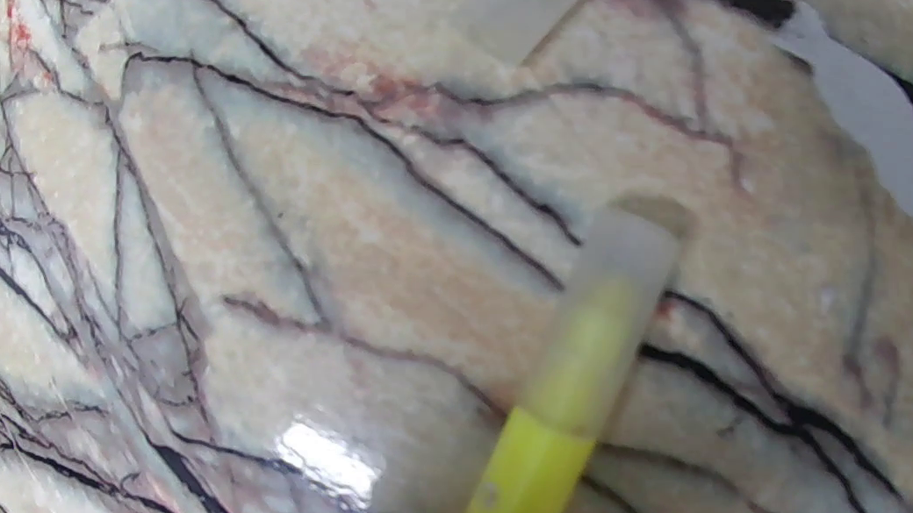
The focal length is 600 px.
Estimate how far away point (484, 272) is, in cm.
10.4
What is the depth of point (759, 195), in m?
0.094
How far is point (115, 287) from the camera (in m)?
0.119
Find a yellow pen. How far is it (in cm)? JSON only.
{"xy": [519, 485], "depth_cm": 9.4}
